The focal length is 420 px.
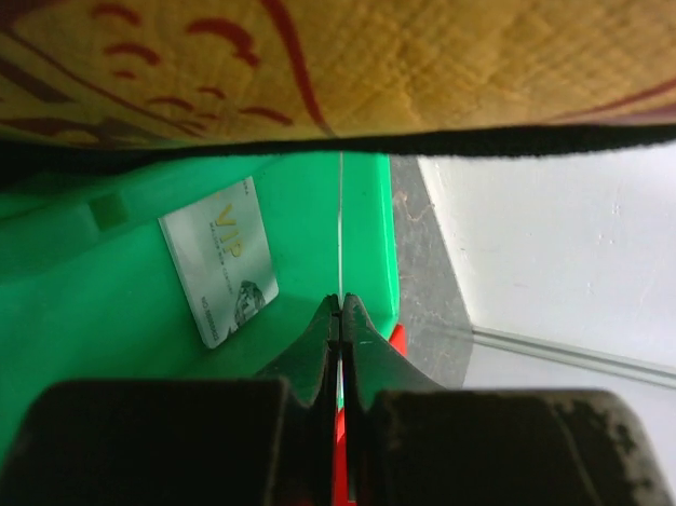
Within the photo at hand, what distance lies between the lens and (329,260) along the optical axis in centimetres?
21.2

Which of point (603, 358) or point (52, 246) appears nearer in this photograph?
point (52, 246)

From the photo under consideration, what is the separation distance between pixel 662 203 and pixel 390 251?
35.3 cm

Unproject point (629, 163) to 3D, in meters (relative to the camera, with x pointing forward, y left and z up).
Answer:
(0.370, -0.261, 0.080)

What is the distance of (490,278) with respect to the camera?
0.62m

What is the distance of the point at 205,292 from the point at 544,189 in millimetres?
372

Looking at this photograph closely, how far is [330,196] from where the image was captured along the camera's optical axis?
0.632 feet

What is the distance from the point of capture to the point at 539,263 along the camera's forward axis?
551 millimetres

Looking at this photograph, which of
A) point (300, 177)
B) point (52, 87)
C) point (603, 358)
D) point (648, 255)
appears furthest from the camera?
point (603, 358)

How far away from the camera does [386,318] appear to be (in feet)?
0.70

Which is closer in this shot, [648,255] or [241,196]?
[241,196]

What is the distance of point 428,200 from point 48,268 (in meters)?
0.43

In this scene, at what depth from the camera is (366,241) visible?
196 mm

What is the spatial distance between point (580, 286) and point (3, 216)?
62.9 centimetres

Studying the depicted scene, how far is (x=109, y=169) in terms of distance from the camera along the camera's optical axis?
0.299 feet

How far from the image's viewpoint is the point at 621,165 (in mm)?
374

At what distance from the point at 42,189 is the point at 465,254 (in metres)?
0.56

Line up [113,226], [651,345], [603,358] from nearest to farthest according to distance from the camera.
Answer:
[113,226] → [651,345] → [603,358]

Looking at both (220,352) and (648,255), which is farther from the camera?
(648,255)

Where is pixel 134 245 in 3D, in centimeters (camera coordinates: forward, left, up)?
(16.9, 8.1, 0.3)

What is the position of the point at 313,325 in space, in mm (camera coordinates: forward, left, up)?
(114, 7, -20)

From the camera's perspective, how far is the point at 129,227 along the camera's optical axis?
0.289 ft
